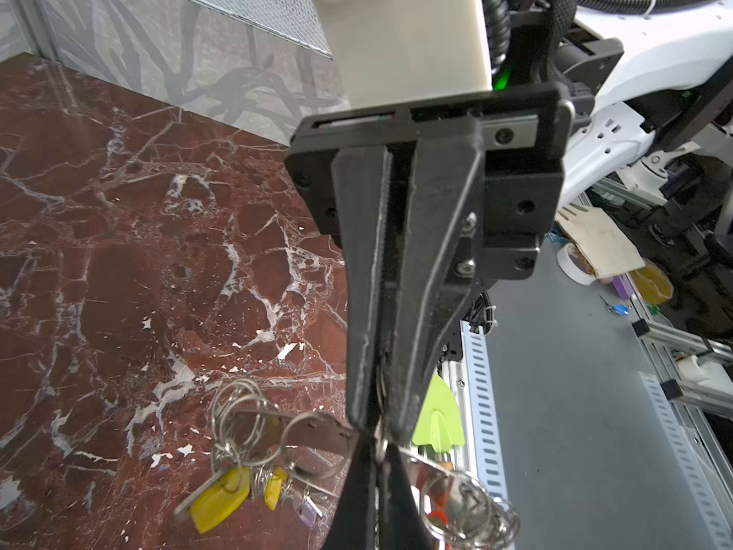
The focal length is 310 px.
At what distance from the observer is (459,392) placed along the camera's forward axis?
428 mm

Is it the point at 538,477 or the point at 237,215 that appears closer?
the point at 538,477

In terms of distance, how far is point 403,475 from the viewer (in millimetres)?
75

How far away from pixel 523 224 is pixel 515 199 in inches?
0.50

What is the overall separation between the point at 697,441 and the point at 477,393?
0.433m

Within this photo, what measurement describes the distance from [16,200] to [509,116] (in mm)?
572

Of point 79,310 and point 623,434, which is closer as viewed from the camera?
point 79,310

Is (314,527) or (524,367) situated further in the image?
(524,367)

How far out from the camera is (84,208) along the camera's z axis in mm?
422

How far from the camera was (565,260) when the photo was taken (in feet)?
2.182

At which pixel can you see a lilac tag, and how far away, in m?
[307, 510], 0.311 m

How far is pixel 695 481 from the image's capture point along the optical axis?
18.16 inches

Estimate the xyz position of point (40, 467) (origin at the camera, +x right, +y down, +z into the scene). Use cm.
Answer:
(-27.9, 15.4, 27.6)

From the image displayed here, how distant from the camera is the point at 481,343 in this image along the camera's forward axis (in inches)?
19.25

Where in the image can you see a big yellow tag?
(217, 497)

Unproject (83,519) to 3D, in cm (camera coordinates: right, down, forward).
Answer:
(-23.4, 19.0, 26.5)

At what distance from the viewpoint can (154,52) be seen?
0.587 metres

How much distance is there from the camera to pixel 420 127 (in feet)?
0.327

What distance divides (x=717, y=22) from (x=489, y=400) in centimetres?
41.6
